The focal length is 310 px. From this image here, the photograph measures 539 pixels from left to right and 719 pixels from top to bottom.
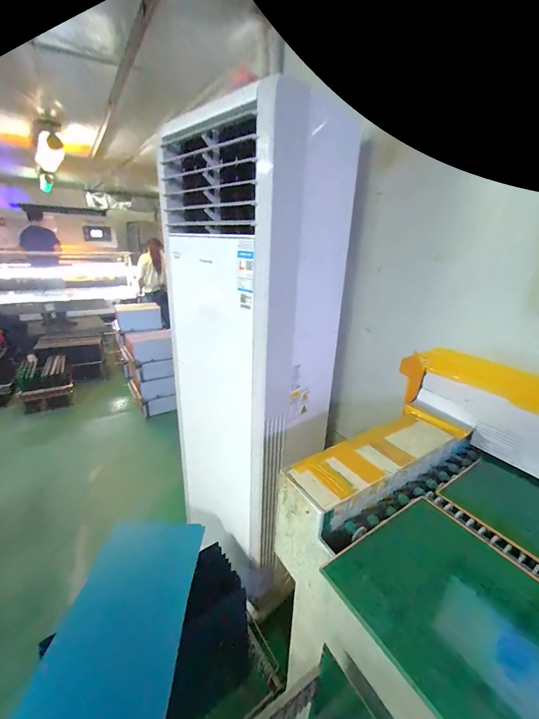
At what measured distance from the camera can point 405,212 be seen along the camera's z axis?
991mm

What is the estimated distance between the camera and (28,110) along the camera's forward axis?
1.608 metres

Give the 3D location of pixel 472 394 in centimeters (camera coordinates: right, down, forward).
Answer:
(59.7, 10.2, 90.8)

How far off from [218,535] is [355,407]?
2.943 feet

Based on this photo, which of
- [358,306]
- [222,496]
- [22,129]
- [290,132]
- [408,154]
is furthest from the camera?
[22,129]

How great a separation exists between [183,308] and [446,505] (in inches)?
40.81

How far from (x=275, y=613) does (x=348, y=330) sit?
1.233 m

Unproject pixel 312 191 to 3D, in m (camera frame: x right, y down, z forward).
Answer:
(0.110, -0.432, 0.795)

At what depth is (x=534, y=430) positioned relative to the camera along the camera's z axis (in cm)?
80.3

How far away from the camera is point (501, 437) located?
2.819 ft

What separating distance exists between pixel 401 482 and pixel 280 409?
1.324 ft

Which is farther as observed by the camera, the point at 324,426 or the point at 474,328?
the point at 324,426

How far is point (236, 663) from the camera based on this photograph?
1038 millimetres

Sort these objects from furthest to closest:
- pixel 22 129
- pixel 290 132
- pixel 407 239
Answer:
pixel 22 129 → pixel 407 239 → pixel 290 132

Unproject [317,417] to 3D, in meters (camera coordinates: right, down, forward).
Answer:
(0.185, 0.222, 1.183)

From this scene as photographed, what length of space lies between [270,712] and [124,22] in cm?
212.8

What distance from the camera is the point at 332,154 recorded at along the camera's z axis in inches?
30.78

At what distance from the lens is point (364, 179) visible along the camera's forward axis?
98.8 centimetres

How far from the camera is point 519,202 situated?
81.1 centimetres

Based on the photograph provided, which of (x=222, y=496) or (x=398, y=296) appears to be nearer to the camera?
(x=398, y=296)

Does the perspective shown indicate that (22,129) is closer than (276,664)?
No

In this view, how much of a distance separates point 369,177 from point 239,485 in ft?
4.588

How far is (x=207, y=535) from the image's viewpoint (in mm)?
1493
